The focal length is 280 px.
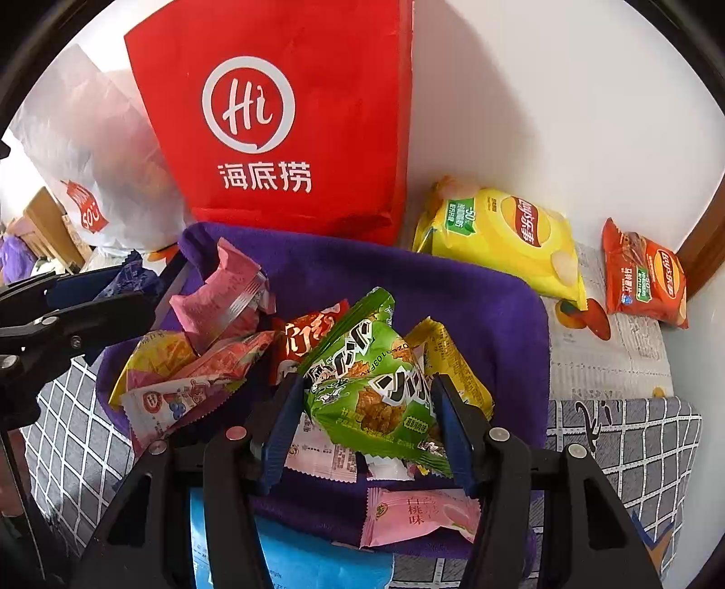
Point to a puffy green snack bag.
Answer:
[376,399]

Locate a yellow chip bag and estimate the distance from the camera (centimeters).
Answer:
(503, 236), 22.7 centimeters

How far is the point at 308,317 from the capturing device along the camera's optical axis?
20.0 centimetres

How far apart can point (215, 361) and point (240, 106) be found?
7.13 inches

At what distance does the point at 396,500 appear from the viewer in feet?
0.416

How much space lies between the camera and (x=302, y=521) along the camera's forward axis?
0.382 ft

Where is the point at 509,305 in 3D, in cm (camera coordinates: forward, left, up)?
(20.5, -11.4, 0.3)

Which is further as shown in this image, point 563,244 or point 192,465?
point 563,244

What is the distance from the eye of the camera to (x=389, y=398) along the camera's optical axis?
0.093m

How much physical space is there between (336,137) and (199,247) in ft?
0.579

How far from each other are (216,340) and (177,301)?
0.048m

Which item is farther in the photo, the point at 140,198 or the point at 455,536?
the point at 140,198

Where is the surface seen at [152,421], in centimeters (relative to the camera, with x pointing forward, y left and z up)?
(10.6, 11.5, -6.0)

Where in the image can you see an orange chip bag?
(644, 281)

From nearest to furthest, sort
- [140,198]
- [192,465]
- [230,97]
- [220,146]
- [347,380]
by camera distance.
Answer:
[192,465], [347,380], [230,97], [220,146], [140,198]

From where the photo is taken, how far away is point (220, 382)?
0.150 metres

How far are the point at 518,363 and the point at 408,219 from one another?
182 mm

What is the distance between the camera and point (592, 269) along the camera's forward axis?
0.267m

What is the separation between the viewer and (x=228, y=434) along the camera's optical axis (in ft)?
0.238

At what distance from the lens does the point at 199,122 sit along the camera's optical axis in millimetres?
160
